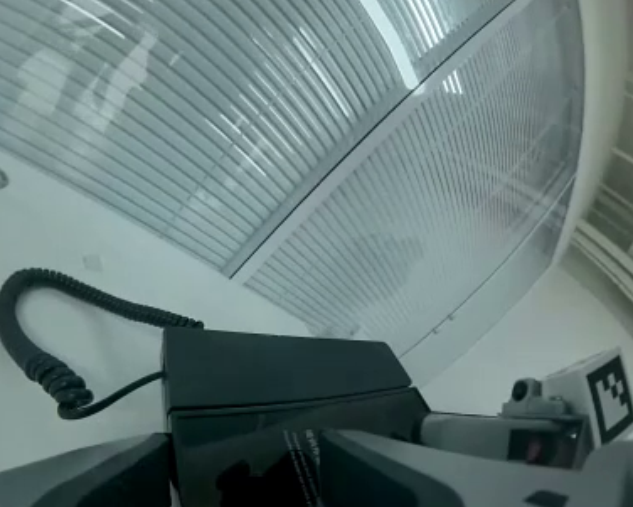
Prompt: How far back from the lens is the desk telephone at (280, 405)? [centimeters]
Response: 10.2 centimeters.

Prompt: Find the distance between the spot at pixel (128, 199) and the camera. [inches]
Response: 13.7 inches.

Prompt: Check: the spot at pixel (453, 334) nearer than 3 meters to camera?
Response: Yep.

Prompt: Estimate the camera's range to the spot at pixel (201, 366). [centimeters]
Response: 9.8 centimeters.

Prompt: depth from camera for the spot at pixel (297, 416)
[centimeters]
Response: 10.1 centimeters.

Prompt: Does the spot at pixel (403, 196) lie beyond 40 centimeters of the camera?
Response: Yep.

